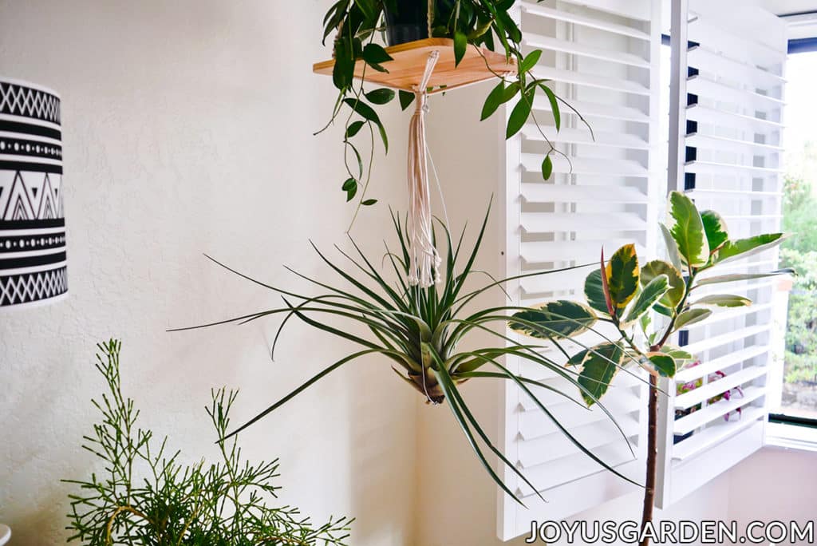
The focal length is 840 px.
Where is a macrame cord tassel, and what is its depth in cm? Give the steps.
Position in the image: (420, 191)
Endpoints: (420, 285), (429, 55)
Apparent size = sqrt((429 - 420)**2 + (285 - 55)**2) = 230 px
Actual size ~ 31.0 cm
Distance = focal length * actual size / apparent size = 840 * 31.0 / 230 = 113.2 cm
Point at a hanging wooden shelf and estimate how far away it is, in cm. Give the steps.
Position in the image: (443, 70)
Endpoints: (312, 70), (515, 64)
Apparent size = sqrt((515 - 312)**2 + (70 - 64)**2) = 203 px
Actual size ~ 26.8 cm
Distance = focal length * actual size / apparent size = 840 * 26.8 / 203 = 110.9 cm
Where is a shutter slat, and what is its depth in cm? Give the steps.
Position in the image: (584, 49)
Endpoints: (525, 38), (648, 63)
Apparent size = sqrt((648 - 525)**2 + (63 - 38)**2) = 126 px
Actual size ~ 21.2 cm
Distance = focal length * actual size / apparent size = 840 * 21.2 / 126 = 141.3 cm
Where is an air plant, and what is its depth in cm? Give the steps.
Position in the image: (429, 333)
Endpoints: (213, 261), (628, 444)
Apparent size = sqrt((628 - 213)**2 + (444 - 261)**2) = 454 px
Actual size ~ 62.0 cm
Distance = focal length * actual size / apparent size = 840 * 62.0 / 454 = 114.7 cm
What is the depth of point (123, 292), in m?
1.176
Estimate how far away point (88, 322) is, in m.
1.142
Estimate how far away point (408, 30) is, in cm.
107.2
